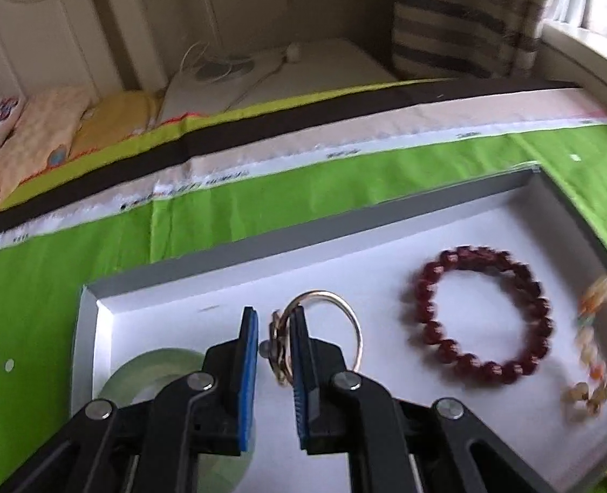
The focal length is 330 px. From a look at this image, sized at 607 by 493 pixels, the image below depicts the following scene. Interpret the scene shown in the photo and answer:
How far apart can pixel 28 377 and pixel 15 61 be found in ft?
3.167

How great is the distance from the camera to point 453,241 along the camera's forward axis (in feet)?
0.601

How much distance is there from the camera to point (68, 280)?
19.3 centimetres

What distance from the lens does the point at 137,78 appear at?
2.430ft

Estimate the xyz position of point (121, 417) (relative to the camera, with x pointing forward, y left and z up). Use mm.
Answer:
(67, 45, -44)

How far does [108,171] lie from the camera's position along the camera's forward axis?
0.267 metres

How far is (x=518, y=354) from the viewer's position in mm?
137

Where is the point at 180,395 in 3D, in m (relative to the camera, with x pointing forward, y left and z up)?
(0.072, 0.030, -0.037)

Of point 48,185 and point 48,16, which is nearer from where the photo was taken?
point 48,185

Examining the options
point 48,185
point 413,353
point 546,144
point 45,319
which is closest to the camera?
point 413,353

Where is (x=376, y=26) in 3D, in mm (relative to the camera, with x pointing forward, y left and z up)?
(811, -230, 644)

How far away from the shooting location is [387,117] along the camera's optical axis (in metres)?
0.274

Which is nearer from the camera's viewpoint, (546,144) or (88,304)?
(88,304)

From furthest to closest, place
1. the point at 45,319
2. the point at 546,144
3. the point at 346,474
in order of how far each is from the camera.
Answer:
the point at 546,144 → the point at 45,319 → the point at 346,474

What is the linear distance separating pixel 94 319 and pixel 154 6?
0.853 m

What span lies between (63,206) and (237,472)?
0.884ft

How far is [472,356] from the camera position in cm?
13.3

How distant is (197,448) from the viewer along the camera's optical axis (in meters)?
0.064

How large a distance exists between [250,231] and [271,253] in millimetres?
40

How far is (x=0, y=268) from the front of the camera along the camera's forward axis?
20.6 cm

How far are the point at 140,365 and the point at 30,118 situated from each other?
82.1 centimetres

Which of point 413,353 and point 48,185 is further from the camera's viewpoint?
point 48,185

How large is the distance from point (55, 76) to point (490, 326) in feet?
3.492
